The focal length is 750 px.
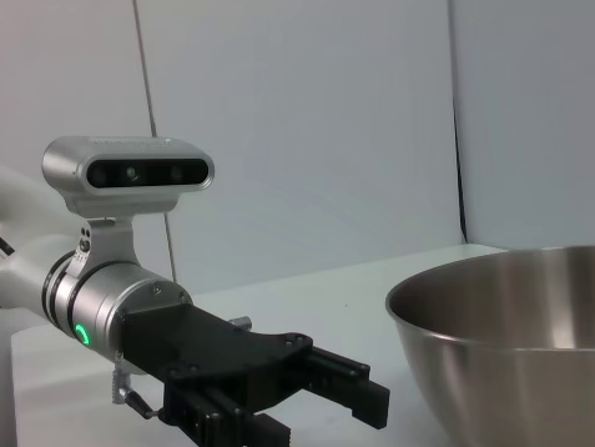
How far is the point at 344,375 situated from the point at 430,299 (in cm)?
14.2

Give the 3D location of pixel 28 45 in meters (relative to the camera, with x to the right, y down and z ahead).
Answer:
(-0.270, -0.178, 0.782)

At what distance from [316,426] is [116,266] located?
160 millimetres

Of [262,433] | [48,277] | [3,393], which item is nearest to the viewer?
[262,433]

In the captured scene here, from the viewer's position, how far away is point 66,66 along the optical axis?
31.38 inches

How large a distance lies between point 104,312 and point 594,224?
576 millimetres

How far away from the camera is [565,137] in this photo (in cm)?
81.0

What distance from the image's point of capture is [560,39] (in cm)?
79.3

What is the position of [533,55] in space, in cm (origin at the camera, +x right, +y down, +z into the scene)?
(26.1, -18.6, 83.5)

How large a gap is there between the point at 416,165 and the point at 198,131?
286 mm

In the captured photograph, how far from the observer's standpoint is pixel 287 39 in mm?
883

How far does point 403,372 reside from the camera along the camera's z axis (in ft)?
1.807

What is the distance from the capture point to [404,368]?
558 millimetres

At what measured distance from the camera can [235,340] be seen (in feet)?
1.194

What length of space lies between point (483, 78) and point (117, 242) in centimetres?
62.2

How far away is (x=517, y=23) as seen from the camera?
0.850 meters

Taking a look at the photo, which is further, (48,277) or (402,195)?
(402,195)

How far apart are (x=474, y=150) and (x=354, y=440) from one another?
0.593 m

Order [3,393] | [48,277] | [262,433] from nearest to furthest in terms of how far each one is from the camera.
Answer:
[262,433]
[48,277]
[3,393]

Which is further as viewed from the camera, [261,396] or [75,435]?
[75,435]

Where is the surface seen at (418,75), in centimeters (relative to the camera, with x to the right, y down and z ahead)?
(15.3, -18.7, 95.4)

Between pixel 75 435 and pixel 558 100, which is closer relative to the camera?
pixel 75 435

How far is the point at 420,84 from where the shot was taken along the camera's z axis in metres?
0.957
